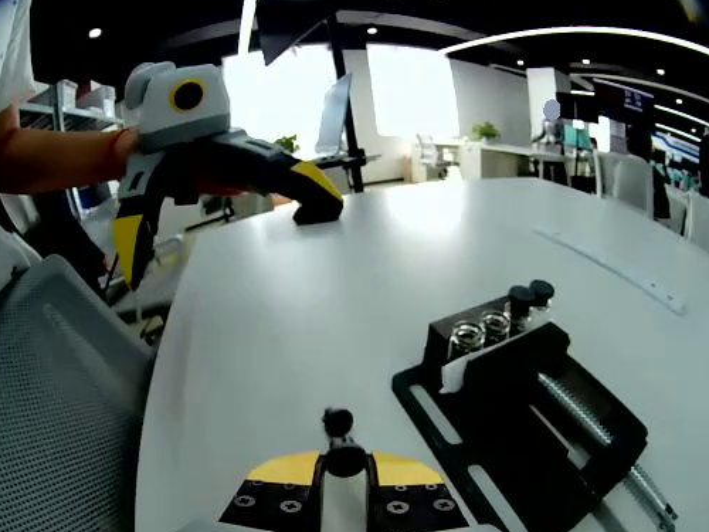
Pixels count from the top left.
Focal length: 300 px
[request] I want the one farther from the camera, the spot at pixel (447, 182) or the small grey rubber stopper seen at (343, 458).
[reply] spot at pixel (447, 182)
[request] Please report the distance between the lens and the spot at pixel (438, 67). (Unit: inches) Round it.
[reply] 176
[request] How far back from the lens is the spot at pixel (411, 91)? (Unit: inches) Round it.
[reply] 177
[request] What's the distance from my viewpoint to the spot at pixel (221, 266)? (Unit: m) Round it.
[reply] 0.44
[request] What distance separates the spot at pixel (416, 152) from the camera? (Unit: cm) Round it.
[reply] 464
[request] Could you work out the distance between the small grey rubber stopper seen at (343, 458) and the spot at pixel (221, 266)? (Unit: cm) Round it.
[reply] 40
